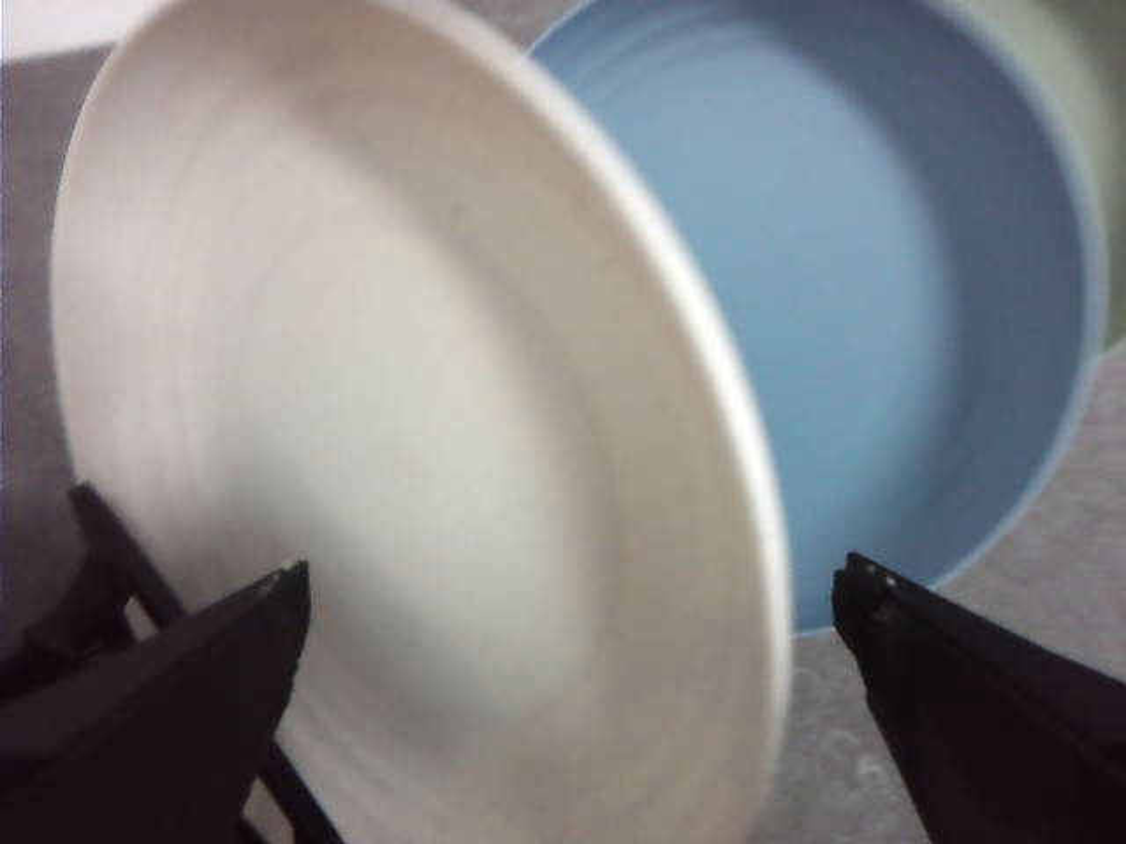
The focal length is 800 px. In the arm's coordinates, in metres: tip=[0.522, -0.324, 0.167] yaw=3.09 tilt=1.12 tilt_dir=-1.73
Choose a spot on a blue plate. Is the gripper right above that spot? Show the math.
Blue plate: at (873, 194)
Spot straight below the gripper: (535, 693)
Offset right in the image ≈ 0.084 m
Offset up in the image ≈ 0.127 m
Image right, in the arm's axes = (cos(yaw), sin(yaw)) = (cos(3.09), sin(3.09)) = (-0.999, 0.052)
Image up, in the arm's axes = (-sin(yaw), cos(yaw)) = (-0.052, -0.999)
Move = offset right * image right + offset up * image up = 0.084 * (-0.999, 0.052) + 0.127 * (-0.052, -0.999) = (-0.091, -0.123) m
Goal = tip + move = (0.522, -0.324) + (-0.091, -0.123) = (0.431, -0.447) m
Length of the move = sqrt((-0.091)^2 + (-0.123)^2) = 0.153 m
Lined up (within 0.02 m)? 0.153 >= 0.02, so no
